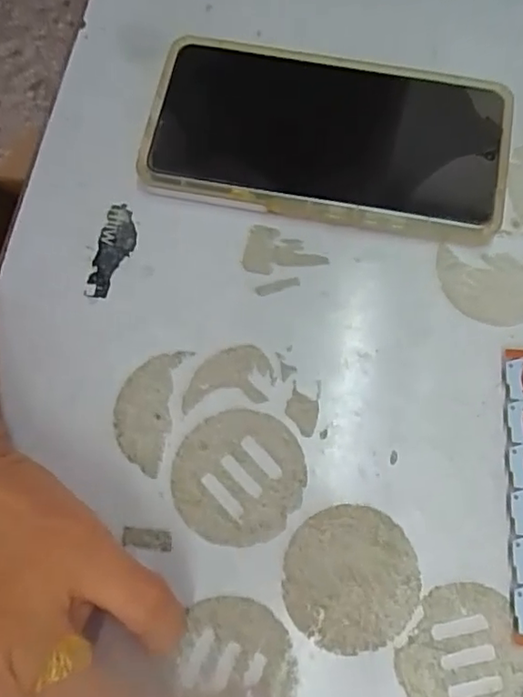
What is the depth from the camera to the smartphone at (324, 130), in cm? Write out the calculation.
Opposite edges: (149, 112), (507, 171)
True size parallel to the image plane ~ 17.1 cm
Size in pixels = sqrt((507 - 149)**2 + (171 - 112)**2) = 363 px
Focal length ~ 590 px
Distance = focal length * true size / size in pixels = 590 * 17.1 / 363 = 27.8 cm
